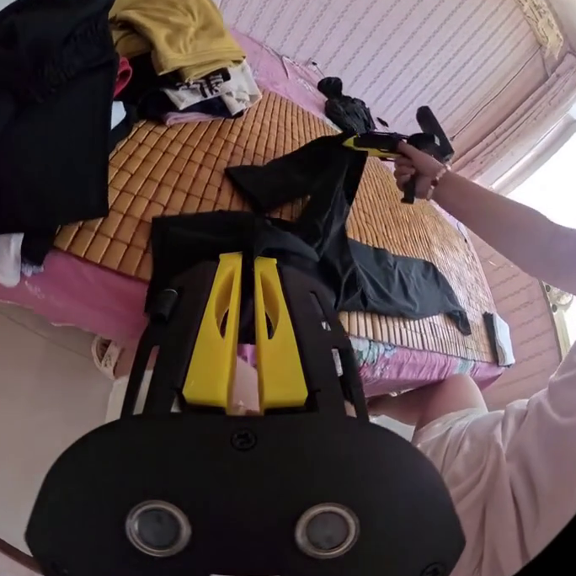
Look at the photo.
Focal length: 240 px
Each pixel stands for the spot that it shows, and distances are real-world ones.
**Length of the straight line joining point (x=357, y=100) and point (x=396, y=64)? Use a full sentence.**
Point (x=357, y=100) and point (x=396, y=64) are 801 mm apart.

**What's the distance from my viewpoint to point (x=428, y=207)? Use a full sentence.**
Point (x=428, y=207) is at a depth of 1104 mm.

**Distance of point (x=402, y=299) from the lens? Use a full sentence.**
The camera sees point (x=402, y=299) at a depth of 545 mm.

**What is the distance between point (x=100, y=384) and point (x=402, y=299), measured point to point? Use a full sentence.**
The distance of point (x=100, y=384) from point (x=402, y=299) is about 855 mm.

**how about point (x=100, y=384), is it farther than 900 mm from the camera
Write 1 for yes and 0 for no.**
0

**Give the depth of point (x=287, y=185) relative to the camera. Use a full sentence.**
Seen from the camera, point (x=287, y=185) lies at a depth of 416 mm.

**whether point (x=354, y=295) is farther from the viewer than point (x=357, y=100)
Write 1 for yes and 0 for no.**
0

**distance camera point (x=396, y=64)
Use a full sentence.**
The distance from the camera to point (x=396, y=64) is 1248 mm.

